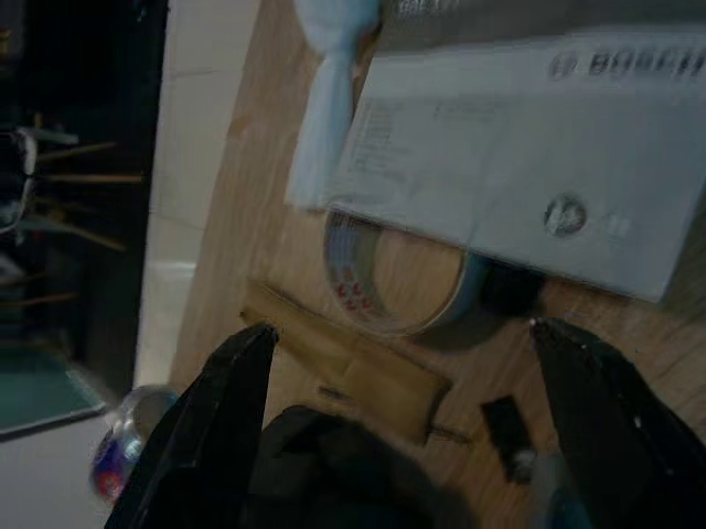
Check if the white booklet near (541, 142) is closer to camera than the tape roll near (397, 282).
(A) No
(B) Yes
B
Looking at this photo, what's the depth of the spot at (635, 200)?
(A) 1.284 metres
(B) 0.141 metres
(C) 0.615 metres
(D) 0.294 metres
B
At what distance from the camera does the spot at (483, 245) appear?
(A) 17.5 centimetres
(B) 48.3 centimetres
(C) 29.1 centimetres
A
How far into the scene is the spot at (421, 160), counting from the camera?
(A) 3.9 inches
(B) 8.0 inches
B
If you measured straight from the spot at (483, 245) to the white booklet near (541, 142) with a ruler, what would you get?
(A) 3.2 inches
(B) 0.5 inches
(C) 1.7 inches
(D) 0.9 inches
C
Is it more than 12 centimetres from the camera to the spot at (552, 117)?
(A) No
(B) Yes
B
